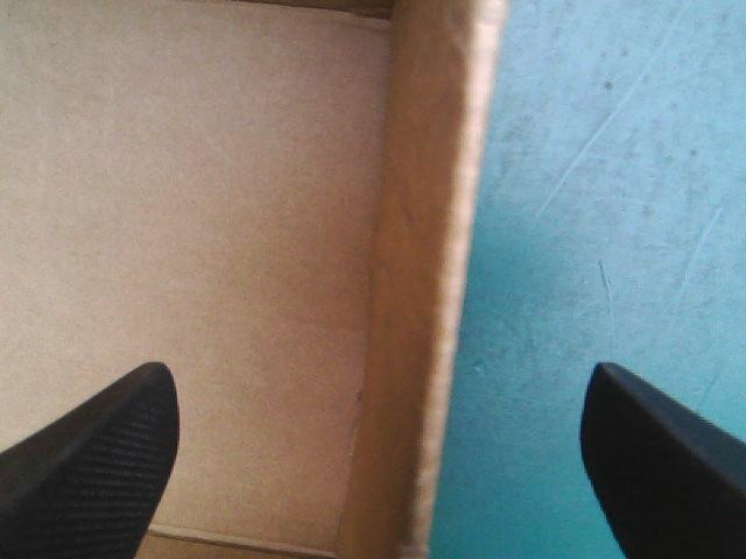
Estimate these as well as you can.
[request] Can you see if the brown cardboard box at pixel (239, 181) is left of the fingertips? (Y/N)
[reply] Y
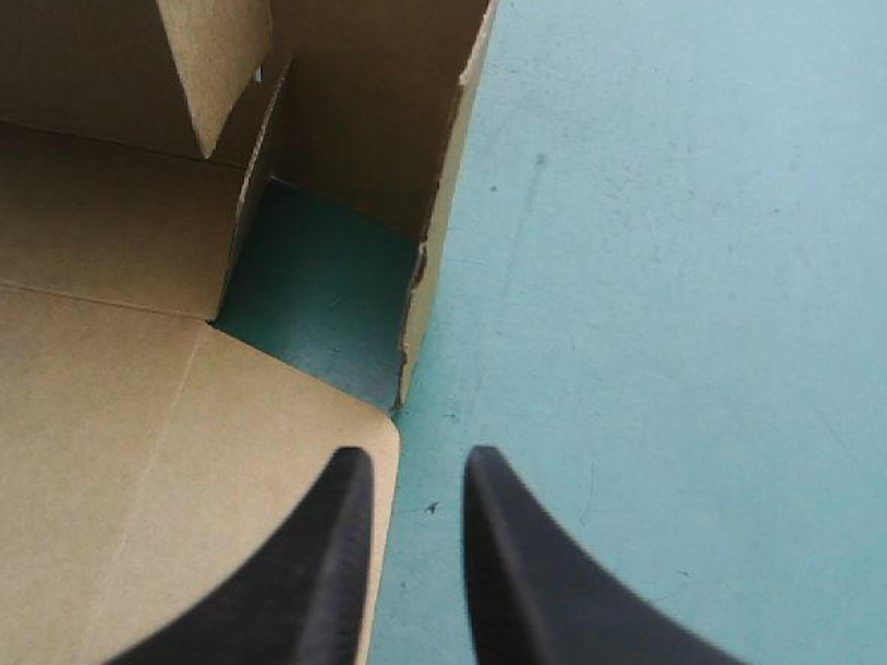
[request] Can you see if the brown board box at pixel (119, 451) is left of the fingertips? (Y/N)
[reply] Y
